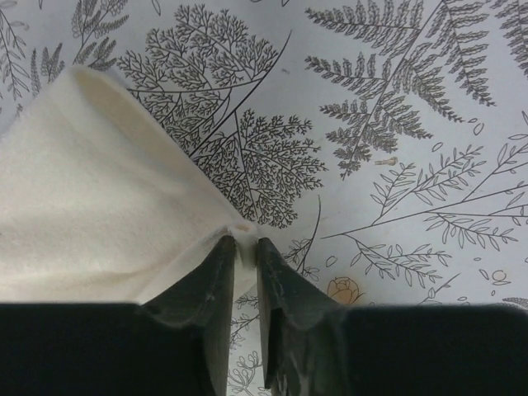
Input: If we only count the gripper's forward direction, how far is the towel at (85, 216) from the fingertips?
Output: 0.025 meters.
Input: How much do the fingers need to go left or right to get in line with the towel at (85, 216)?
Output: Left 0.079 meters.
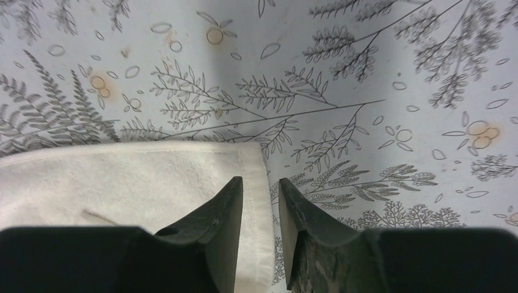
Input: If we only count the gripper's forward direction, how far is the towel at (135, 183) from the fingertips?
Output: 0.019 meters.
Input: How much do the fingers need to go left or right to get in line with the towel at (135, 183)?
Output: Left 0.089 meters.
